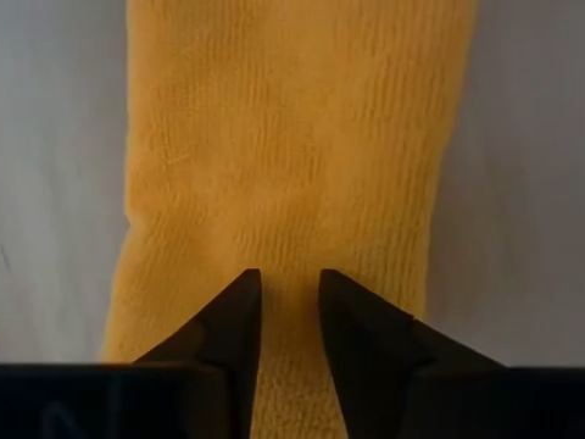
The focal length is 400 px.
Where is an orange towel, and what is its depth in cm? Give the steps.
Position in the image: (296, 92)
Edge pixels: (127, 202), (428, 223)
Size in pixels = sqrt((428 - 127)**2 + (223 - 202)**2) = 302 px
Physical size ~ 9.2 cm
Distance = focal length * physical size / size in pixels = 400 * 9.2 / 302 = 12.2 cm
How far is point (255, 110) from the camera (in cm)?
12.0
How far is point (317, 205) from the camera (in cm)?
11.3
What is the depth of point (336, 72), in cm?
11.1
